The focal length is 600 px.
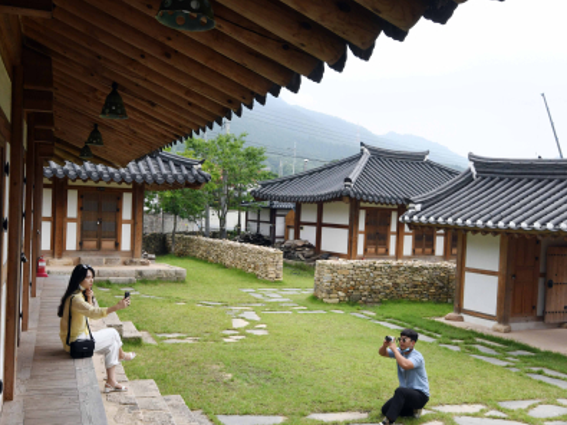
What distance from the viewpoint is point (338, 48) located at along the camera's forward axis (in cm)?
251

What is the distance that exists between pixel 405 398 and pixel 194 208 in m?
19.8

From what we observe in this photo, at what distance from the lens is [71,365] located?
562 cm

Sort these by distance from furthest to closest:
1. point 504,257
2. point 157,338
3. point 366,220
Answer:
point 366,220 → point 504,257 → point 157,338

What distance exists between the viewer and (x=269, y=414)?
6061 mm

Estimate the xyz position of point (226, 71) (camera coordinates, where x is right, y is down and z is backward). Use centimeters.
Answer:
(-32, -78, -338)

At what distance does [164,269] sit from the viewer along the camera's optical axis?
15.9m

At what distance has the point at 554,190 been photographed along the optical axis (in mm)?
11223

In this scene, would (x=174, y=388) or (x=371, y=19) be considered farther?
(x=174, y=388)

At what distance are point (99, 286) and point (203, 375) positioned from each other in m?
7.91

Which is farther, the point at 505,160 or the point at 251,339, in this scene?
the point at 505,160

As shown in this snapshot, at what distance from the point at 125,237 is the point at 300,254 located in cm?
726

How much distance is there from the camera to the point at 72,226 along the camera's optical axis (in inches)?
643

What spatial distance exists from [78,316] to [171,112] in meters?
2.19

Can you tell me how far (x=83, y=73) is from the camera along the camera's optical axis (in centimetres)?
472

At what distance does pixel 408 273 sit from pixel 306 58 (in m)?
12.8

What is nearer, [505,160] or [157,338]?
[157,338]

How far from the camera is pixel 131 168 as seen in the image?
1607cm

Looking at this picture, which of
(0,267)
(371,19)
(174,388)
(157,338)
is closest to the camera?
(371,19)

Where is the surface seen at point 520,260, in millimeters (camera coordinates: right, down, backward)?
(4495, 920, -11353)

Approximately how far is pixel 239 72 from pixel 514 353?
26.2 ft

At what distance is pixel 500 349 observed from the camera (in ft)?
32.4

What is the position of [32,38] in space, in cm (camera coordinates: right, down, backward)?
(-179, -124, -436)
